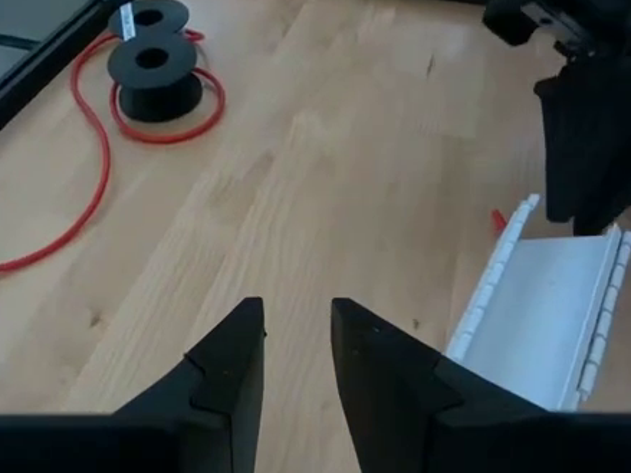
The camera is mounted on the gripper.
<question>depth of the spot at pixel column 204, row 351
(A) 0.162 m
(B) 0.035 m
(C) 0.075 m</question>
<answer>C</answer>
<question>Of the spot at pixel column 331, row 258 and the spot at pixel column 63, row 95, which is a longer way from the camera?
(A) the spot at pixel column 331, row 258
(B) the spot at pixel column 63, row 95</question>
<answer>B</answer>
<question>Along the viewing direction, how far away is the spot at pixel column 459, row 278?
(A) 0.139 m
(B) 0.071 m
(C) 0.274 m</question>
<answer>C</answer>
